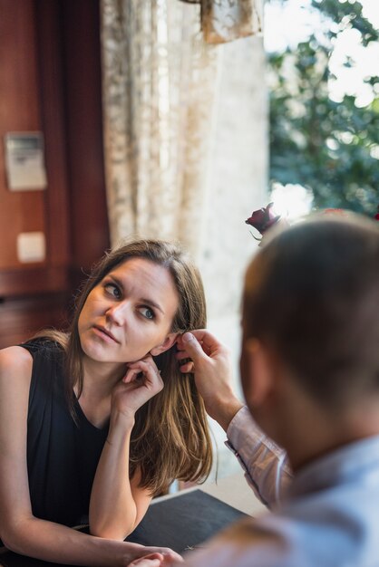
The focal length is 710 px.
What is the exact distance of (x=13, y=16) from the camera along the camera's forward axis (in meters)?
3.32

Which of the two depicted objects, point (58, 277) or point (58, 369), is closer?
point (58, 369)

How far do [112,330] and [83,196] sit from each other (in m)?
2.15

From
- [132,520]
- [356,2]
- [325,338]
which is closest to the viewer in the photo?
[325,338]

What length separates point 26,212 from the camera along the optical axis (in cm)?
345

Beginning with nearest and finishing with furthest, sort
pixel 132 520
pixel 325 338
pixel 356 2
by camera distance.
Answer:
pixel 325 338
pixel 132 520
pixel 356 2

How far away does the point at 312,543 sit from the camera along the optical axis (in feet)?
1.95

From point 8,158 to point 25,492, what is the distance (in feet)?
7.39

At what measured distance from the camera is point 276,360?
69 cm

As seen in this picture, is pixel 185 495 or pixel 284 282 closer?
pixel 284 282

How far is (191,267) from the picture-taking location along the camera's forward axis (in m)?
1.58

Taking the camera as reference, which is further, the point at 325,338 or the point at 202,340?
the point at 202,340

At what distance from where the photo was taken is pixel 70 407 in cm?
155

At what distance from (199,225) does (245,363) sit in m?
2.27

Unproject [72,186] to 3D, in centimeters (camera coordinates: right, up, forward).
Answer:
(-58, 49, 354)

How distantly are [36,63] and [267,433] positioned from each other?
3067 mm

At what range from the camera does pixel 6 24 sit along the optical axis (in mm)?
3301

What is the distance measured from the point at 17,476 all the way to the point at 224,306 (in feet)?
6.67

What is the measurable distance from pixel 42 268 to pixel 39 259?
0.15ft

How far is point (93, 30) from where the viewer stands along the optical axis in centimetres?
328

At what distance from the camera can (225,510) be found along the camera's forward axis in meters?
1.52

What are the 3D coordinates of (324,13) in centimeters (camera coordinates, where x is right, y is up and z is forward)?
(55, 111, 290)

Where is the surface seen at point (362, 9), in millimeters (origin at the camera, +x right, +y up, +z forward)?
(658, 1045, 2697)
